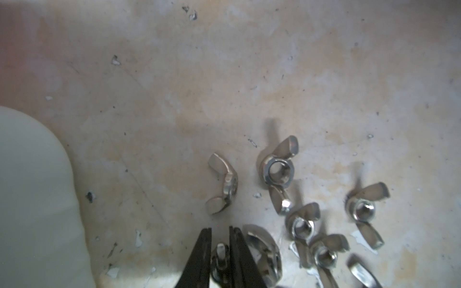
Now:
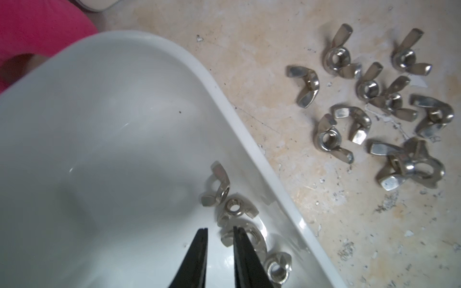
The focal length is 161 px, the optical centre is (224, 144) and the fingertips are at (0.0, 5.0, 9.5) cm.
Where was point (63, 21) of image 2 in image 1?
out of view
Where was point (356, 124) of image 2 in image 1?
[266, 263]
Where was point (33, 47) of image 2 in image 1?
out of view
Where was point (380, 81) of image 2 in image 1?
[318, 222]
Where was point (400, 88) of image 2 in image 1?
[337, 249]
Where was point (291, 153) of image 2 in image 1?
[174, 260]
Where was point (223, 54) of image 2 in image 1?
[138, 96]
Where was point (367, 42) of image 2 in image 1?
[325, 164]
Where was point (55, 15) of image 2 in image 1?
out of view
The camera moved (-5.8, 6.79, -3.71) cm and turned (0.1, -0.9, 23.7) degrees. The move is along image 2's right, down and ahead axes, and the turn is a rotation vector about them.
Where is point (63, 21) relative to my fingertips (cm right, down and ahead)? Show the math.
In image 1: out of view, so can't triangulate
Depth by eye ≈ 10.2 cm
Right of the camera ≈ -10.2 cm
Down from the camera ≈ -7.3 cm
From the fingertips = (right, down, depth) − fingertips = (-10.2, -7.3, 10.2) − (0.0, 5.0, 9.5) = (-10.2, -12.3, 0.7) cm
Between the fingers? no
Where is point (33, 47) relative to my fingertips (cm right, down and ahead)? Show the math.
In image 1: out of view, so can't triangulate
Depth by eye ≈ 9.9 cm
Right of the camera ≈ -11.8 cm
Down from the camera ≈ -5.6 cm
From the fingertips = (right, down, depth) − fingertips = (-11.8, -5.6, 9.9) − (0.0, 5.0, 9.5) = (-11.8, -10.6, 0.4) cm
Between the fingers? no
